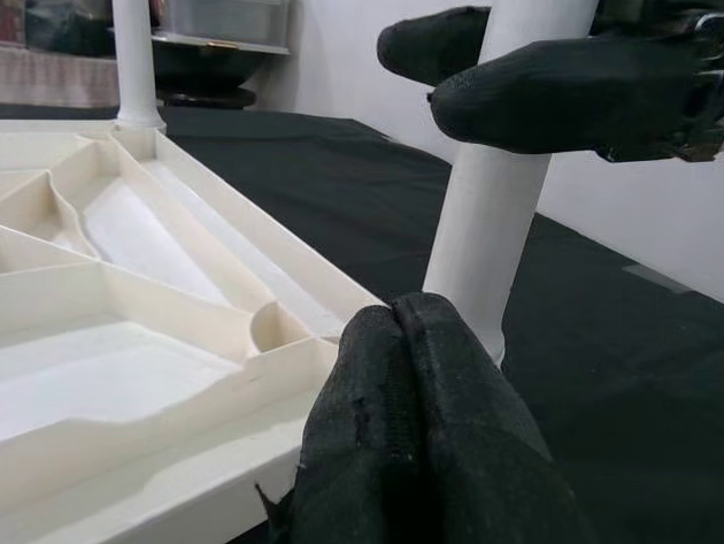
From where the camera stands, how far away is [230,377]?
0.568 feet

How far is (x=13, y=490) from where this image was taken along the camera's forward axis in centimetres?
13.6

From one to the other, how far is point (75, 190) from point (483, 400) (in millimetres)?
414

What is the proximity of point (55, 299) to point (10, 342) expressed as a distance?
2.8cm

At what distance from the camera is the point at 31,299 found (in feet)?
0.79

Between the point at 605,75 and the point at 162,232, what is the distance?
30.7 centimetres

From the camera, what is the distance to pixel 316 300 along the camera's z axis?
266 millimetres

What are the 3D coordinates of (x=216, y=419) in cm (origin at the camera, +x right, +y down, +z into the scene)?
(-5.3, 5.4, 17.3)

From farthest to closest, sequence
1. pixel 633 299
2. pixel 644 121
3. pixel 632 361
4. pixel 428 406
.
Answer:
1. pixel 633 299
2. pixel 632 361
3. pixel 644 121
4. pixel 428 406

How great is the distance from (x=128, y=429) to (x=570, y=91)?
165 mm

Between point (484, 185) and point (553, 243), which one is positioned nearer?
point (484, 185)

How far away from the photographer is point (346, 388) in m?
0.07

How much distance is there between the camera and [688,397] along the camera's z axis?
0.29 m

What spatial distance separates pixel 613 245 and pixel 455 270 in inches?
17.18

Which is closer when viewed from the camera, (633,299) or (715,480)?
(715,480)

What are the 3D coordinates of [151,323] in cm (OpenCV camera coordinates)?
(-11.1, 2.7, 25.0)

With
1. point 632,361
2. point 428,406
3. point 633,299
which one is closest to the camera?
point 428,406

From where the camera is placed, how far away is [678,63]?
0.12 m

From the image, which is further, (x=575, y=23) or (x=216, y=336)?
(x=216, y=336)

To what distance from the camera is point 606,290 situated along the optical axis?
432mm

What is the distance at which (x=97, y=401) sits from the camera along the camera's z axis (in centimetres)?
20.6

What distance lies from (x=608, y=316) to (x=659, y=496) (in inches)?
7.55

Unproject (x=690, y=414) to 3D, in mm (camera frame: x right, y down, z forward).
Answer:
(200, 87, 279)
